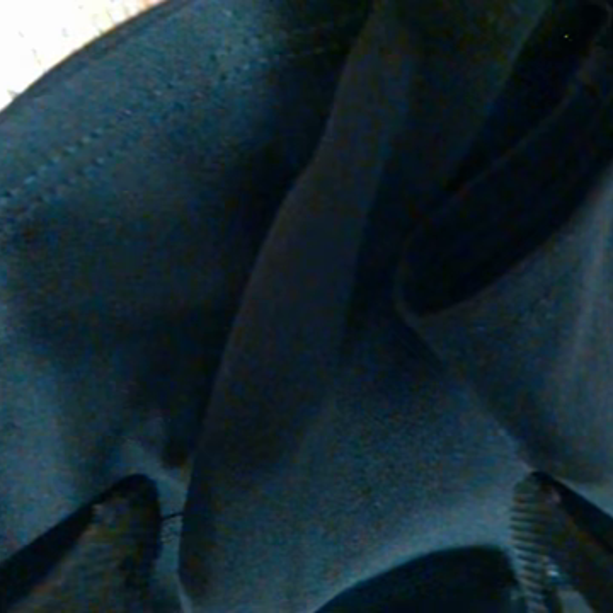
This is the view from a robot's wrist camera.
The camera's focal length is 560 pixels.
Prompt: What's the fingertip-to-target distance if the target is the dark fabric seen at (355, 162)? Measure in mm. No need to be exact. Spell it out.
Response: fifty-seven millimetres

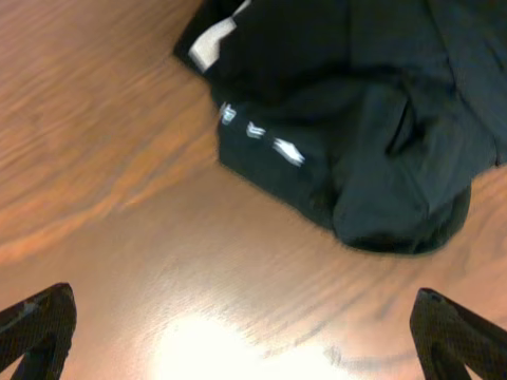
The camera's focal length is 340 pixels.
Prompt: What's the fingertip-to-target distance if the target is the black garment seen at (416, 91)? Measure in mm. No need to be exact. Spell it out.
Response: one hundred sixty-three millimetres

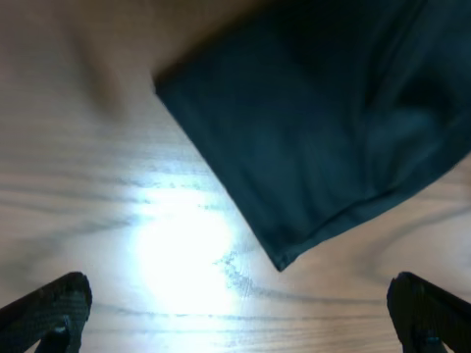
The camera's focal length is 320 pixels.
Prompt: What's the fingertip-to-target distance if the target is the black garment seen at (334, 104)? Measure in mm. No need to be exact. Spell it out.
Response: one hundred nine millimetres

